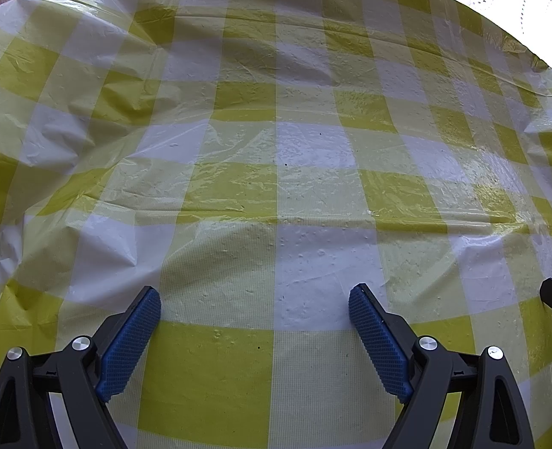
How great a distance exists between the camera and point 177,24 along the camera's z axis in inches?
8.42

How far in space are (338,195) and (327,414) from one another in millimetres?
125

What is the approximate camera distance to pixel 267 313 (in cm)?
11.8

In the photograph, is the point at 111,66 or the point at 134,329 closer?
the point at 134,329

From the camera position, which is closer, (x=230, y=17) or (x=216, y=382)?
(x=216, y=382)

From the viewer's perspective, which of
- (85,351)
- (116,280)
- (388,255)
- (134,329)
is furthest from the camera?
(388,255)

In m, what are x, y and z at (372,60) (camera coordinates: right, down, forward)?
(0.113, -0.185, 0.243)

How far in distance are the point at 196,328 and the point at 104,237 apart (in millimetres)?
74

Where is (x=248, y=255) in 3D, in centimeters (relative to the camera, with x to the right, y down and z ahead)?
(-1.4, 1.6, 13.3)

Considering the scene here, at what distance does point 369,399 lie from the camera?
0.094 m

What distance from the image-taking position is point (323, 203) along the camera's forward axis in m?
0.159

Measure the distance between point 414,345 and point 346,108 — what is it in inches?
8.58

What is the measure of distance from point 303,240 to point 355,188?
0.057 m

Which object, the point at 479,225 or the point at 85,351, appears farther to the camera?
the point at 479,225

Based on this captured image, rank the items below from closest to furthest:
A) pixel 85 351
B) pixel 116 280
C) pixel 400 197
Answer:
pixel 85 351 → pixel 116 280 → pixel 400 197

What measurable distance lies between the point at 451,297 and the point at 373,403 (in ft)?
0.248

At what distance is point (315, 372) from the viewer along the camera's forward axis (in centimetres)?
10.2

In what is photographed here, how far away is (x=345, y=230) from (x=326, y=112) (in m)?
0.131

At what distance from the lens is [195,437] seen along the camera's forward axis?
0.264 feet

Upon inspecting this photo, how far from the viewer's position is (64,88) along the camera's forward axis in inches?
5.93

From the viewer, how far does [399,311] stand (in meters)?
0.120

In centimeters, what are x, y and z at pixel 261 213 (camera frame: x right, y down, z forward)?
(-0.8, -0.6, 14.9)

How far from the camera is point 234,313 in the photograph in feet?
0.382
